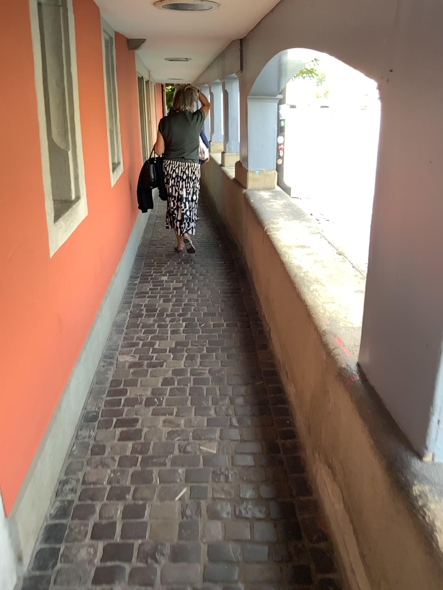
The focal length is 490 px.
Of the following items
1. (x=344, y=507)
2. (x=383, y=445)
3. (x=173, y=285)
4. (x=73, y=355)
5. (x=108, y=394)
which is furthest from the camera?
(x=173, y=285)

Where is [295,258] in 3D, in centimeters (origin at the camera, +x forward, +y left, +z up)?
(273, -42, 17)

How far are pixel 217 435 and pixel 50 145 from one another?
4.87 feet

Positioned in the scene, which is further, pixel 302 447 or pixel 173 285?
pixel 173 285

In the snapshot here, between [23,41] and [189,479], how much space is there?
1.74 metres

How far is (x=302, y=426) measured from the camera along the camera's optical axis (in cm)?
229

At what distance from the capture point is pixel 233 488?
199 centimetres

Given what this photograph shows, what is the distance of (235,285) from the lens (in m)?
4.23

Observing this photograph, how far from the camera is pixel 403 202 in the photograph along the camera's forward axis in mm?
1217

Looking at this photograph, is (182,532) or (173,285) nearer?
(182,532)

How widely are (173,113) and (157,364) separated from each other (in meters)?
2.81

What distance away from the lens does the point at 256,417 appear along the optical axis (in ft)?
8.08

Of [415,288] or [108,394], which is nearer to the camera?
[415,288]

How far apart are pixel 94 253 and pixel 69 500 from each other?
153 centimetres

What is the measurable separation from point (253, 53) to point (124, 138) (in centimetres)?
159

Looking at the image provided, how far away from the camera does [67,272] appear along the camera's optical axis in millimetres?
2318

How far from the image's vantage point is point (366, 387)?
155cm

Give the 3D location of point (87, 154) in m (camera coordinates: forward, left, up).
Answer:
(2.82, 0.76, 0.77)

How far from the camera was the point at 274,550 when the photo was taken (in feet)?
5.62

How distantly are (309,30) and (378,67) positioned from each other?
38.4 inches

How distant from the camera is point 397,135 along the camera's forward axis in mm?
1245

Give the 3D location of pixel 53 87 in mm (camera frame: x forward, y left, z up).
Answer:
(2035, 692, 831)

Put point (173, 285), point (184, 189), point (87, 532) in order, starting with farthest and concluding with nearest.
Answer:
point (184, 189) → point (173, 285) → point (87, 532)
